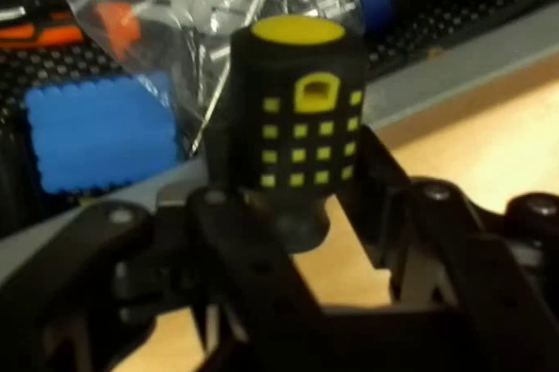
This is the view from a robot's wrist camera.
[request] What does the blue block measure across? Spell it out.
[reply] Five centimetres.
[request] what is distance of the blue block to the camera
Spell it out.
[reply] Twenty-three centimetres.
